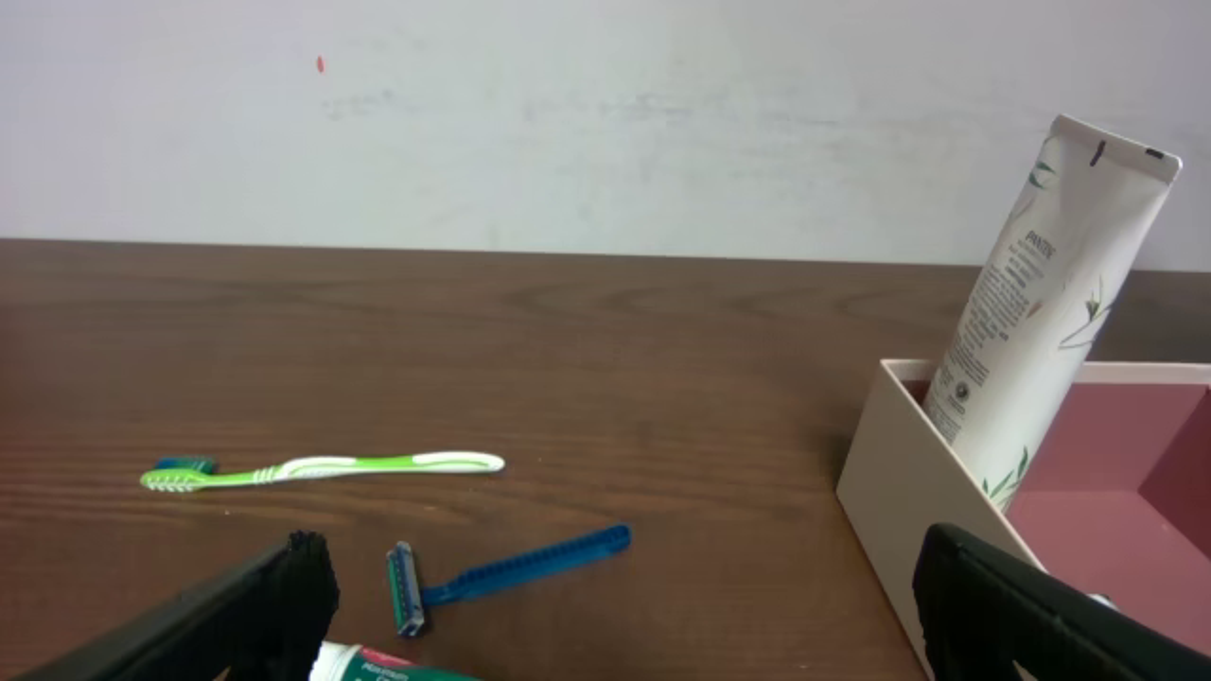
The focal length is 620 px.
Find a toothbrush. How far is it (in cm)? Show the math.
Location: (182, 473)
Opposite edges: (142, 475), (502, 467)
Span in the image = √((502 − 142)² + (475 − 467)²) = 360 px
True span ≈ 19.2 cm
Depth = focal length × true span / span in the image = 620 × 19.2 / 360 = 33.1 cm
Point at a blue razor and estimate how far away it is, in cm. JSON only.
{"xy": [498, 576], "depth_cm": 28.9}
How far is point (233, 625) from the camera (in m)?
0.067
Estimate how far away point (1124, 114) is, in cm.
58.2
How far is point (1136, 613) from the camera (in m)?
0.291
